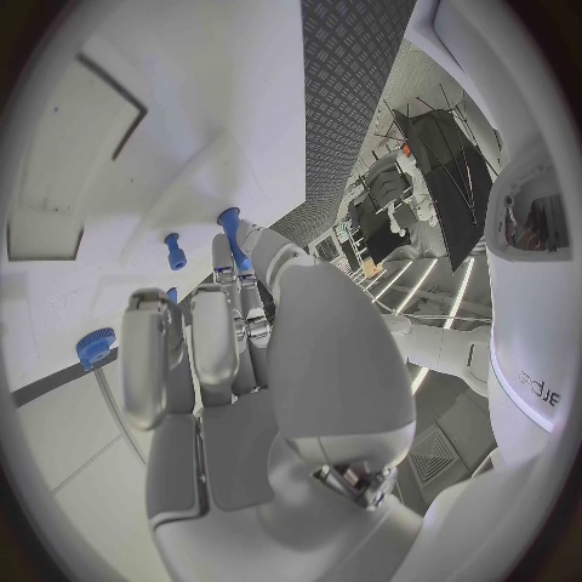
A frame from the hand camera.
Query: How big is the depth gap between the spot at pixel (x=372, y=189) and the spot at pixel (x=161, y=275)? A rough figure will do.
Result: Around 120 cm.
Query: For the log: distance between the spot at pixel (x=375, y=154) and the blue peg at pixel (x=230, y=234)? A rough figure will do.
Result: Around 192 cm.
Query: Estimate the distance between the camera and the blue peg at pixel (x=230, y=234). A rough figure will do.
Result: Around 12 cm.
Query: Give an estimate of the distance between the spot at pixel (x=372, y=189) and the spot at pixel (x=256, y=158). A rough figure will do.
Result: Around 168 cm.
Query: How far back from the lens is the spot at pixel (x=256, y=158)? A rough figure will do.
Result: Around 9 cm.
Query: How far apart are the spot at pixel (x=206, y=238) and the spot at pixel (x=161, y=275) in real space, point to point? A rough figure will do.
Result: Around 6 cm.
